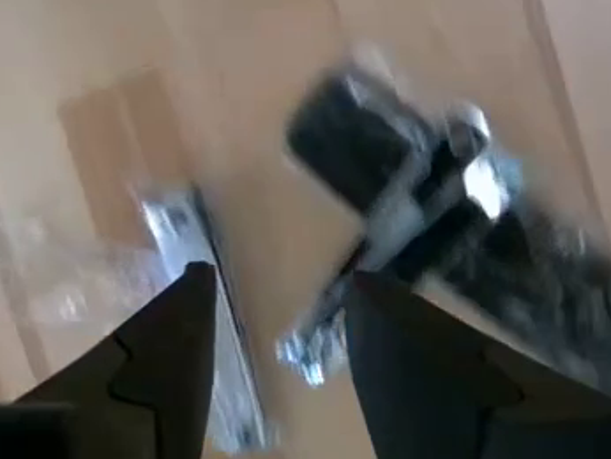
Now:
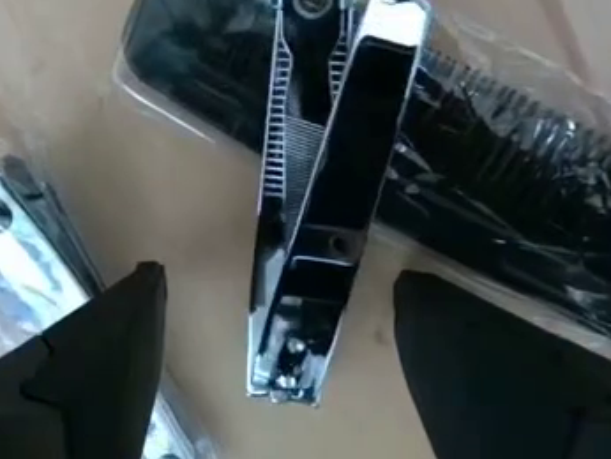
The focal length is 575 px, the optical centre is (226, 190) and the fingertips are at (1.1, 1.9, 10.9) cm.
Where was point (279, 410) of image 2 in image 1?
[323, 395]
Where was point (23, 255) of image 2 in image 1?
[185, 245]
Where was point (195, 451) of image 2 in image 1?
[265, 427]
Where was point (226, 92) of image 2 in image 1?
[352, 174]
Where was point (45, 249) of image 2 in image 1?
[204, 248]
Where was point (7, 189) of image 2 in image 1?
[190, 205]
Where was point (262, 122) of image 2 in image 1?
[371, 196]
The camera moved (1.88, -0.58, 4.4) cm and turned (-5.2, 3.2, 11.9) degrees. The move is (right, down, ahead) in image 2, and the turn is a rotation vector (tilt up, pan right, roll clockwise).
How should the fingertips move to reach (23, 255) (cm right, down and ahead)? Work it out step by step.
In image 1: (185, 245)
Lens distortion: small
Corrected for the turn = (185, 245) rotated by (5.2, -3.2, -11.9) degrees = (160, 204)
Disparity in x = 160 − 23 = 137 px
Pixels from centre = 160 − 226 = -66 px
Depth = (focal length × move right − pixels from centre × move ahead) / disparity = (575 × 1.88 − (-66) × 4.4) / 137 = (1081 − (-290.4)) / 137 = 1371.4 / 137 = 10.0 cm
Right of the camera = (x − centre x) × depth / focal length = (23 − 226) × 10.0 / 575 = -3.5 cm
Down from the camera = (y − centre y) × depth / focal length = (255 − 190) × 10.0 / 575 = 1.1 cm
Offset = (right, down, depth) − fingertips = (-3.5, 1.1, 10.0) − (1.1, 1.9, 10.9) = (-4.6, -0.8, -0.9) cm
Between the fingers? maybe
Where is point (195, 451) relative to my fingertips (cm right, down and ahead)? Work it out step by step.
In image 1: (265, 427)
Lens distortion: small
Corrected for the turn = (265, 427) rotated by (5.2, -3.2, -11.9) degrees = (273, 358)
Disparity in y = 358 − 451 = -93 px
Pixels from centre = 358 − 190 = 168 px
Depth = (focal length × move down − pixels from centre × move ahead) / disparity = (575 × (-0.58) − 168 × 4.4) / (-93) = (-333.5 − 739.2) / (-93) = -1072.7 / (-93) = 11.5 cm
Right of the camera = (x − centre x) × depth / focal length = (195 − 226) × 11.5 / 575 = -0.6 cm
Down from the camera = (y − centre y) × depth / focal length = (451 − 190) × 11.5 / 575 = 5.2 cm
Offset = (right, down, depth) − fingertips = (-0.6, 5.2, 11.5) − (1.1, 1.9, 10.9) = (-1.7, 3.3, 0.6) cm
Between the fingers? no
